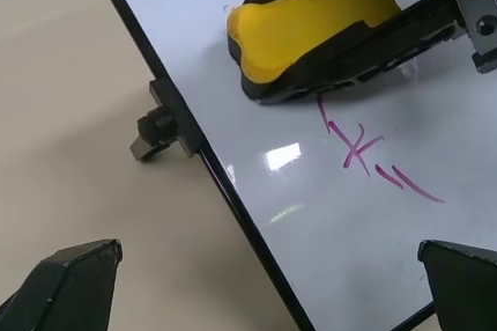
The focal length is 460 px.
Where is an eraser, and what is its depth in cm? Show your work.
Pixel: (310, 22)
Edges: (239, 48), (396, 2)
Apparent size = √((396 − 239)² + (48 − 2)²) = 164 px
Real size ≈ 6.1 cm
Distance from the camera = focal length × real size / apparent size = 460 × 6.1 / 164 = 17.1 cm
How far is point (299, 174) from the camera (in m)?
0.18
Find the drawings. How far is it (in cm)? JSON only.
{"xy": [355, 149], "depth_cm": 19.0}
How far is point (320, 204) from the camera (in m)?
0.18
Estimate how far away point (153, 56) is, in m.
0.18
